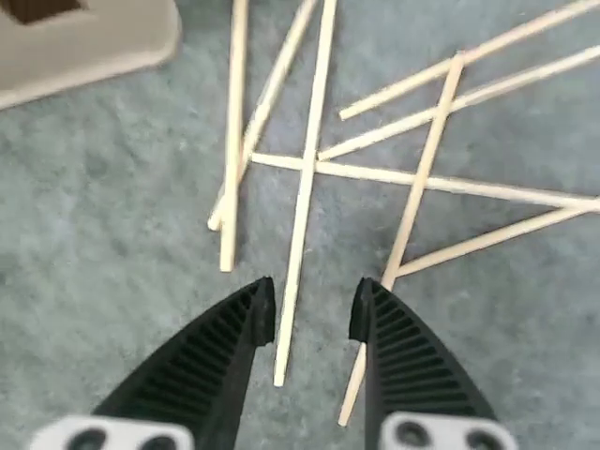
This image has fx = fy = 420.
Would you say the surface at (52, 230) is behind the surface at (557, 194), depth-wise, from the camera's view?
no

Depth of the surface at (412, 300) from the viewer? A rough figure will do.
22 centimeters

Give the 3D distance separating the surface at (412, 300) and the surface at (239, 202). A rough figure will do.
10 centimeters

